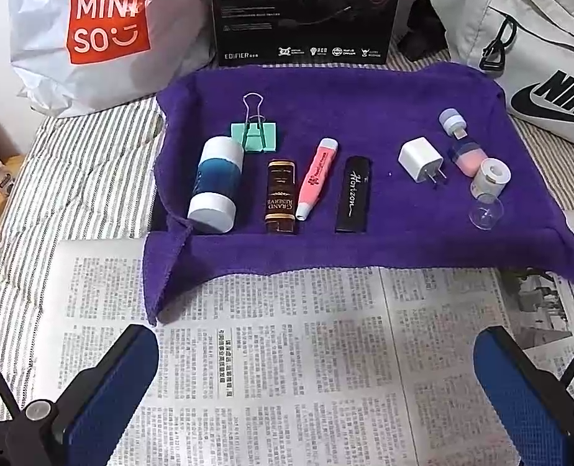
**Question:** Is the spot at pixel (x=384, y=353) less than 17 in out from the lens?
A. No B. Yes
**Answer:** B.

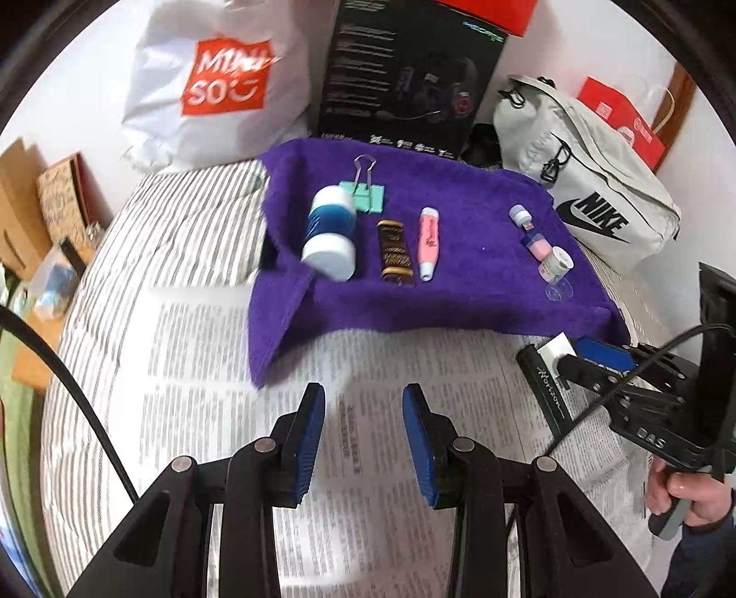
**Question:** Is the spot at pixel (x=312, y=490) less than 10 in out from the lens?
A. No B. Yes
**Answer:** B.

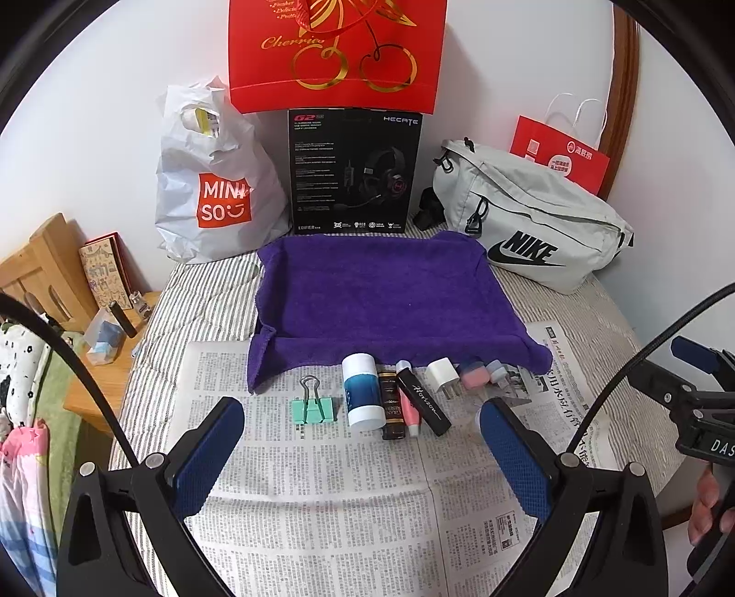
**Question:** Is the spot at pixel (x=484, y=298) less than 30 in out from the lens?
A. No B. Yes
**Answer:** B.

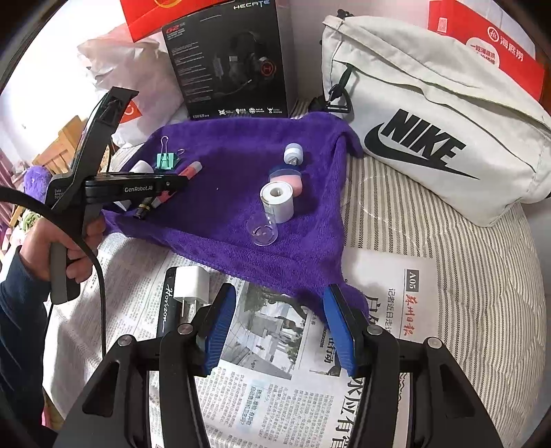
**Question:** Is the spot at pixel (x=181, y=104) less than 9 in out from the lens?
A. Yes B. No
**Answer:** B.

